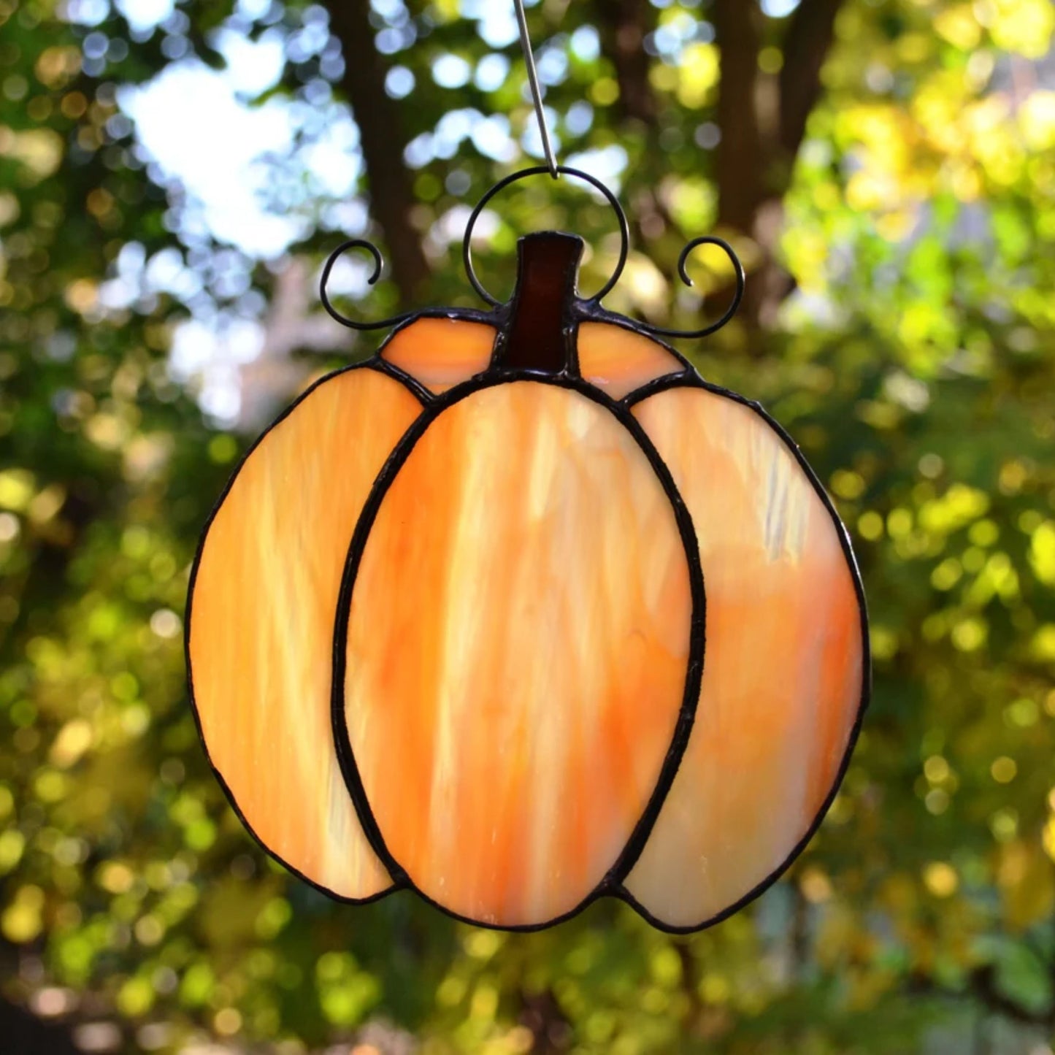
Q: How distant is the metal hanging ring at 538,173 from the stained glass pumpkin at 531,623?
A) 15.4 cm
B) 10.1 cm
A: B
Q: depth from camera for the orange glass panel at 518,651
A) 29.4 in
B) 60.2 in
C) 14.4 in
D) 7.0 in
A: C
